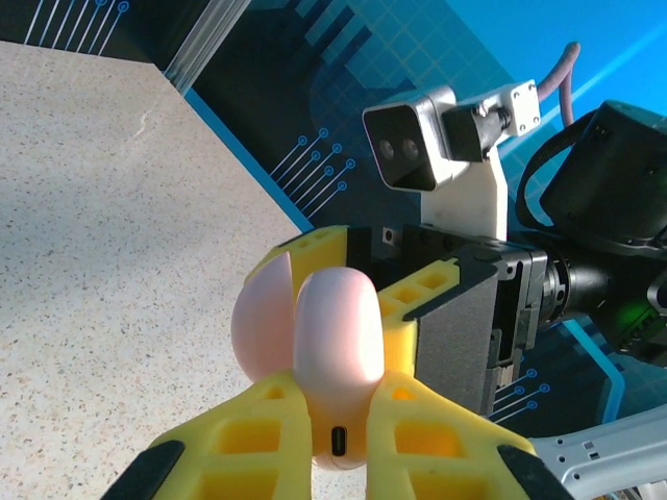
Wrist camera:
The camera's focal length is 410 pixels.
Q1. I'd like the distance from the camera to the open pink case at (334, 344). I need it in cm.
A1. 8.3 cm

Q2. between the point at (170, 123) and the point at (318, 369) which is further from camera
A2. The point at (170, 123)

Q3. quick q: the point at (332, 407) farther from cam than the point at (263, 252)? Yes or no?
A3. No

